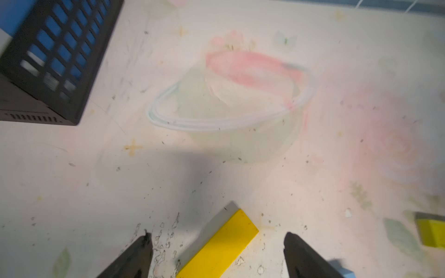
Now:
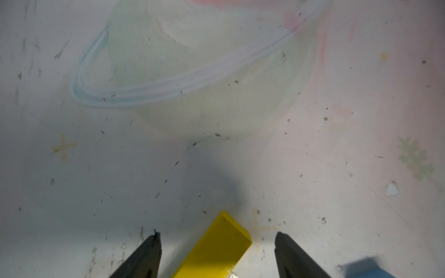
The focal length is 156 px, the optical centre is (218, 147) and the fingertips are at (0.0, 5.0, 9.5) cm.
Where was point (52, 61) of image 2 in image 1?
[138, 94]
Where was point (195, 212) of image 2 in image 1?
[218, 207]
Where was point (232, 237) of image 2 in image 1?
[244, 226]
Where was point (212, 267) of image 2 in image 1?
[229, 248]
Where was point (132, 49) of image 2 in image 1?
[192, 98]
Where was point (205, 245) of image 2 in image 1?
[225, 230]
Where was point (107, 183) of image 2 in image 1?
[159, 177]
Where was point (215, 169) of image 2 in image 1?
[236, 180]
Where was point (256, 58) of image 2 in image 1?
[267, 119]
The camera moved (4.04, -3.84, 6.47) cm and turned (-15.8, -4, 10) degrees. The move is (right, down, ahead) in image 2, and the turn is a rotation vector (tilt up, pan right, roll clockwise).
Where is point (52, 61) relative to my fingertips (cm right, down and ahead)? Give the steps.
Match in image 1: (138, 94)
Lens distortion: small
Without the rotation = (138, 94) rotated by (15.8, 4, -10) degrees = (129, 59)
Disparity in x = 129 - 52 = 77 px
Pixels from centre = 129 - 218 = -89 px
Depth = (focal length * move right - pixels from centre * move ahead) / disparity = (156 * 4.04 - (-89) * 6.47) / 77 = (630.24 - (-575.83)) / 77 = 1206.07 / 77 = 15.7 cm
Right of the camera ≈ -16.6 cm
Down from the camera ≈ -8.2 cm
Offset = (right, down, depth) - fingertips = (-16.6, -8.2, 15.7) - (0.0, 5.0, 9.5) = (-16.6, -13.2, 6.2) cm
Between the fingers? no
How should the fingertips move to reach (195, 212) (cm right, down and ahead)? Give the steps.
Match in image 1: (218, 207)
Lens distortion: small
Without the rotation = (218, 207) rotated by (15.8, 4, -10) degrees = (235, 160)
Disparity in y = 160 - 212 = -52 px
Pixels from centre = 160 - 147 = 13 px
Depth = (focal length * move down - pixels from centre * move ahead) / disparity = (156 * (-3.84) - 13 * 6.47) / (-52) = (-599.04 - 84.11) / (-52) = -683.15 / (-52) = 13.1 cm
Right of the camera ≈ -1.9 cm
Down from the camera ≈ 5.1 cm
Offset = (right, down, depth) - fingertips = (-1.9, 5.1, 13.1) - (0.0, 5.0, 9.5) = (-1.9, 0.1, 3.6) cm
Between the fingers? no
